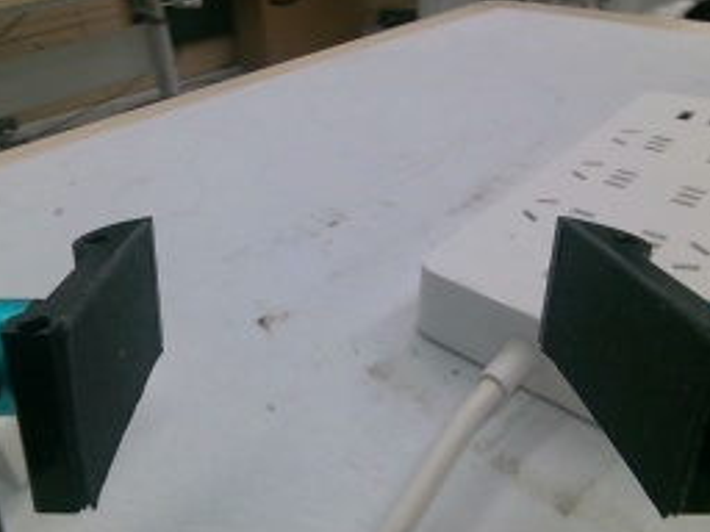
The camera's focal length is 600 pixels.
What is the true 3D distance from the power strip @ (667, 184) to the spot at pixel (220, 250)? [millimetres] Looks like 189 mm.
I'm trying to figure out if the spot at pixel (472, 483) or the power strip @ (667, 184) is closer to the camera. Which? The spot at pixel (472, 483) is closest.
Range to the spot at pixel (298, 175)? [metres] The spot at pixel (298, 175) sits about 0.334 m away.
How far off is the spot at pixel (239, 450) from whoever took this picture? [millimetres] I'd estimate 183 mm.
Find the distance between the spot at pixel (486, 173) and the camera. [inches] Approximately 12.9 in.
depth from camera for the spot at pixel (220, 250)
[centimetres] Somewhere near 27.4 cm.
